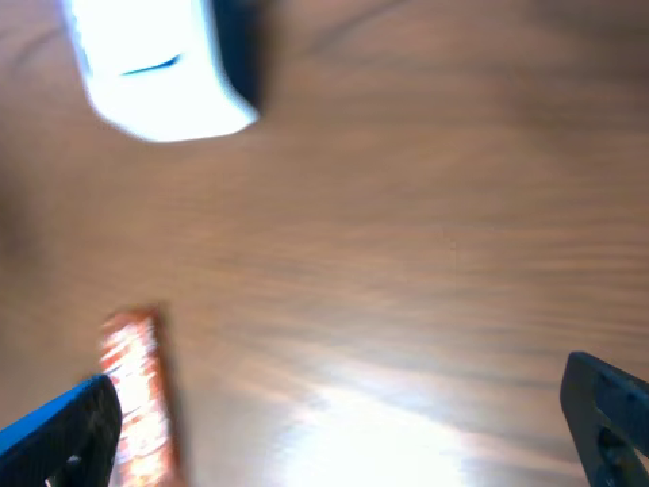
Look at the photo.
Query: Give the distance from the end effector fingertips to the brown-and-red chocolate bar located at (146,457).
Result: 11.2 in
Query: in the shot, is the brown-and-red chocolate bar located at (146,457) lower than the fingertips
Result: yes
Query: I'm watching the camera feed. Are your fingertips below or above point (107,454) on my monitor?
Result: above
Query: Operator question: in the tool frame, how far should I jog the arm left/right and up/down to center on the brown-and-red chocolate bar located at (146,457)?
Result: left by 5.2 in, down by 8.0 in
